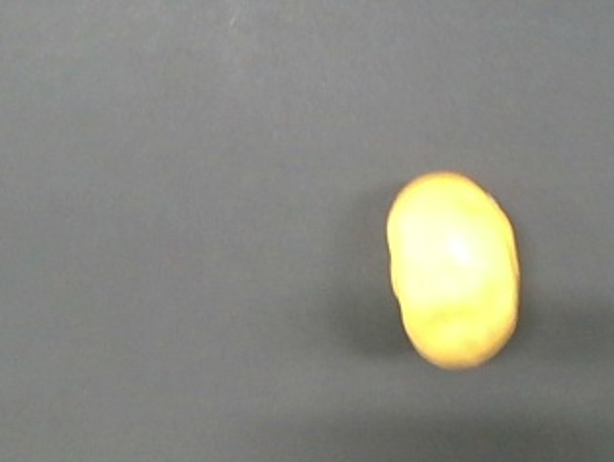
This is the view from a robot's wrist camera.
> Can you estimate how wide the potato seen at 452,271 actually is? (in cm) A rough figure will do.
6
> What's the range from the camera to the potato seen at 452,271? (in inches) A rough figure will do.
14
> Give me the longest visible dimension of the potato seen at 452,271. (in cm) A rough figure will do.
10
